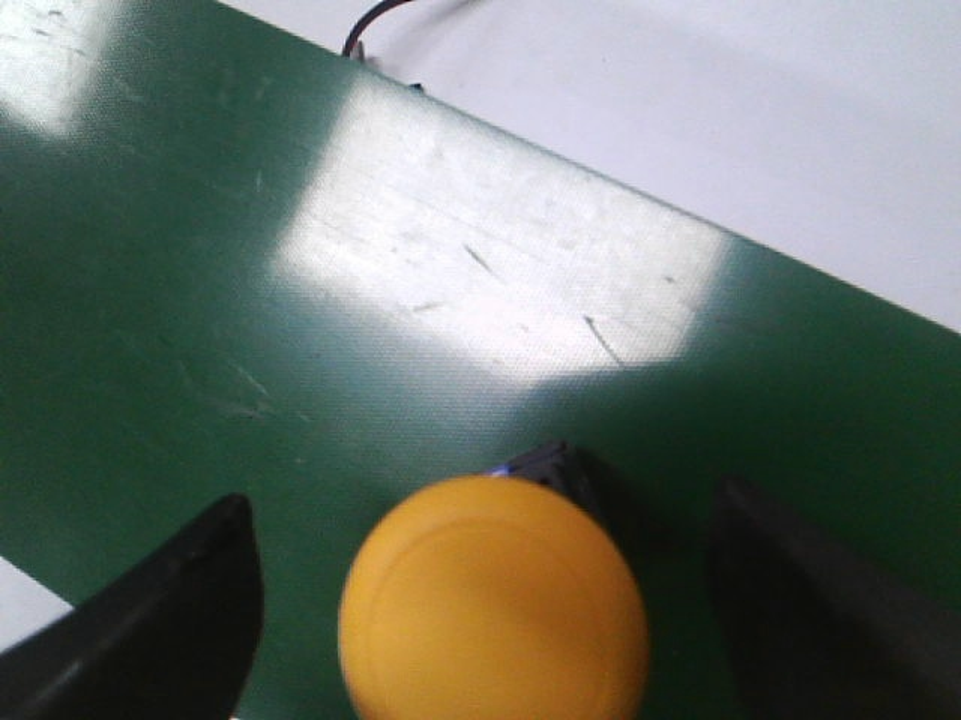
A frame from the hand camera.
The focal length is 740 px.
Do you know how far the fingertips are from the yellow button at pixel [491, 606]? Give it in millimetres. Number only.
25
